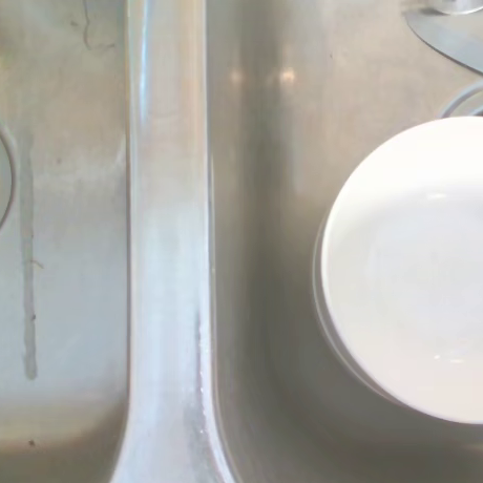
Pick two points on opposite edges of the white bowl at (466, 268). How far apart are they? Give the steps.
True size ≈ 14.6 cm
Edge pixels: (467, 117), (467, 423)
Size in the image = 423 − 117 = 306 px
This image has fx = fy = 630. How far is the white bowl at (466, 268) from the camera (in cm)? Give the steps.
Depth = focal length × true size ÷ size in the image = 630 × 14.6 ÷ 306 = 30.1 cm
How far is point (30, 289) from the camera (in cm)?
40.0
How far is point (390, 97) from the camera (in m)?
0.408
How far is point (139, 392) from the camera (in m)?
0.224
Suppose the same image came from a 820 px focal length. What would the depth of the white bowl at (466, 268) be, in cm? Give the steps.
Depth = focal length × true size ÷ size in the image = 820 × 14.6 ÷ 306 = 39.1 cm
